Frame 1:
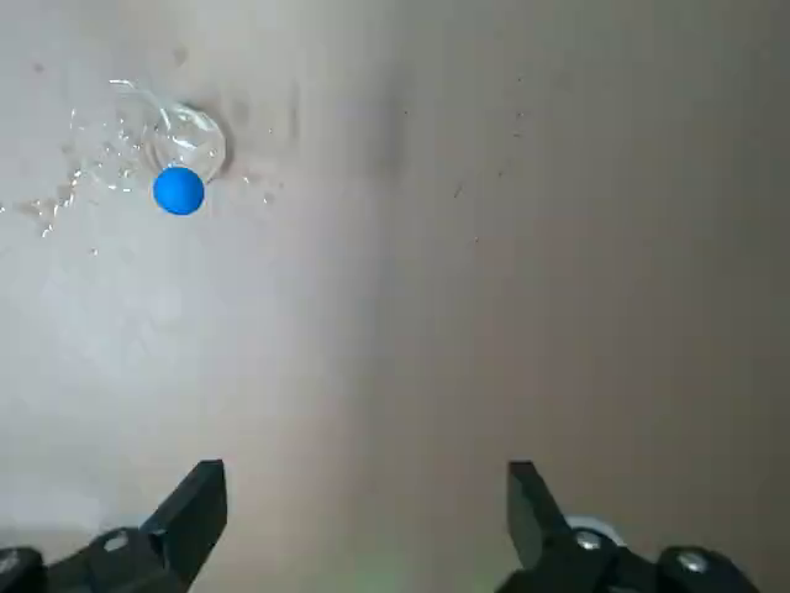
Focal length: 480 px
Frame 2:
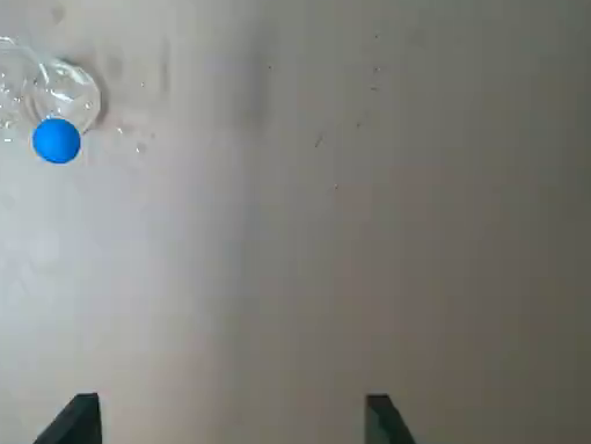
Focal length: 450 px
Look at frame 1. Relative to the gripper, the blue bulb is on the left.
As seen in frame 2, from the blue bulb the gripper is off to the right.
